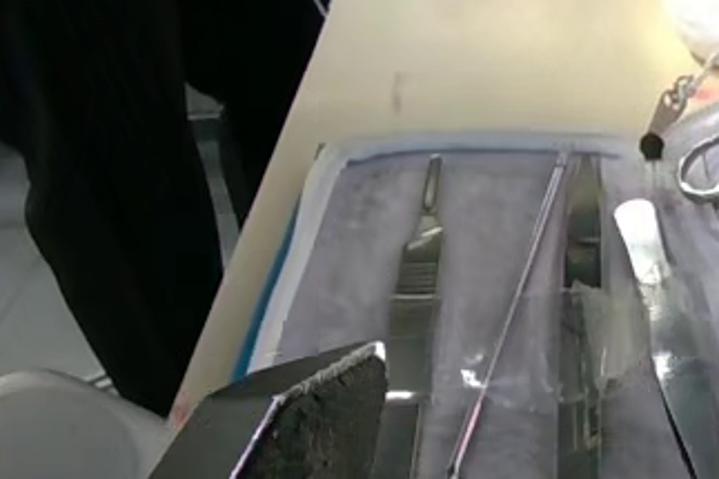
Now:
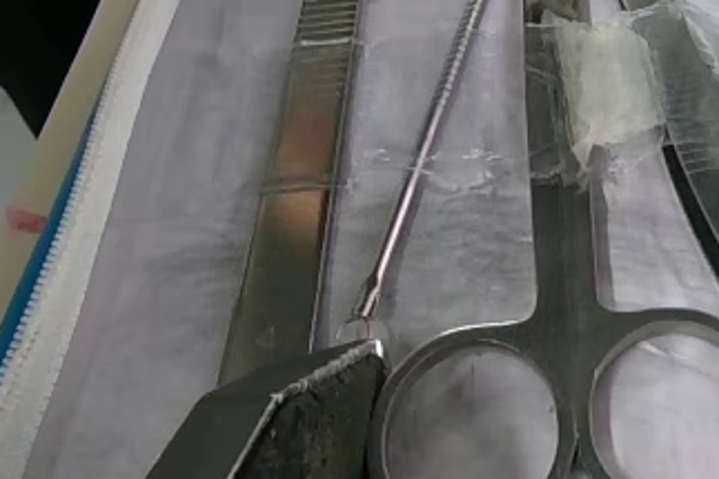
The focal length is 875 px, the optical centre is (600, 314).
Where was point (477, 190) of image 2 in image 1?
[524, 408]
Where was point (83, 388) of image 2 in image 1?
out of view
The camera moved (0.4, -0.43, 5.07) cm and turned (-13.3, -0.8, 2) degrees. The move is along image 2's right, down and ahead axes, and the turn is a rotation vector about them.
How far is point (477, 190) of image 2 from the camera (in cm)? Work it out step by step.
Same point in image 1: (524, 408)
Lens distortion: small
With the camera's turn undone = (524, 408) rotated by (13.3, 0.8, -2) degrees = (536, 206)
Disparity in x = 536 − 477 = 59 px
Pixels from centre = 536 − 600 = -64 px
Depth = (focal length × move right − pixels from centre × move ahead) ÷ disparity = (875 × 0.4 − (-64) × 5.07) ÷ 59 = (350 − (-324.48)) ÷ 59 = 674.48 ÷ 59 = 11.4 cm
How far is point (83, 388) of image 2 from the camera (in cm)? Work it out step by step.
Same point in image 1: out of view, so can't triangulate
Depth by eye ≈ 10.1 cm
